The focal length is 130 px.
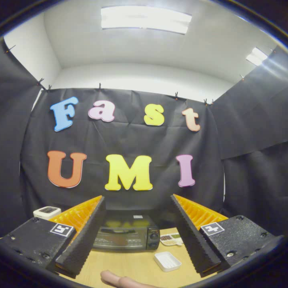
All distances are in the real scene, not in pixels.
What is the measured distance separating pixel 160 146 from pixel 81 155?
24.94 inches

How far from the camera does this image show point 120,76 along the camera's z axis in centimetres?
185.5

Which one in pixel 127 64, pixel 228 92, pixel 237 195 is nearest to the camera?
pixel 237 195

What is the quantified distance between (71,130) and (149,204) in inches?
35.46

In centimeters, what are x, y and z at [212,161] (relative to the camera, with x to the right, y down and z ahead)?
(64.7, 18.2, 107.0)

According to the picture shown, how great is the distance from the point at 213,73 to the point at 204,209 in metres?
3.081

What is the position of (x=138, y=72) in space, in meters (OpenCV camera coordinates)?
(-0.087, -1.447, 1.939)

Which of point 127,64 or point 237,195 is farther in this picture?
point 127,64

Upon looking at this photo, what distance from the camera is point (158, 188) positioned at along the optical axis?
915 millimetres

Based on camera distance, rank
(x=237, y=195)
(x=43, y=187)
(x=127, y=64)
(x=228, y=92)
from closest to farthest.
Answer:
(x=43, y=187)
(x=237, y=195)
(x=228, y=92)
(x=127, y=64)

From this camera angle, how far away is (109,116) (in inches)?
41.09

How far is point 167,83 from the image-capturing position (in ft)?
6.280

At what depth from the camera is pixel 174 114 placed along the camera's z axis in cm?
120.4

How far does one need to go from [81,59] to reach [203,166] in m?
2.847

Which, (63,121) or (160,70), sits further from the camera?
(160,70)

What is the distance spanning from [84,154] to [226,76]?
3211 mm

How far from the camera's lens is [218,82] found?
2.234m

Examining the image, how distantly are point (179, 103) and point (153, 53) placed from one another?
1.510 metres

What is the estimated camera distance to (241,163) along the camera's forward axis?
0.842m

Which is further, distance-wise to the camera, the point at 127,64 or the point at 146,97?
the point at 127,64

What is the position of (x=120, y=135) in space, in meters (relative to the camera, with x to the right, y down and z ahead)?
(-0.193, -0.079, 1.015)

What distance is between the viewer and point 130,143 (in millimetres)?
1017

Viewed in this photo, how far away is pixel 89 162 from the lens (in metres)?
0.878
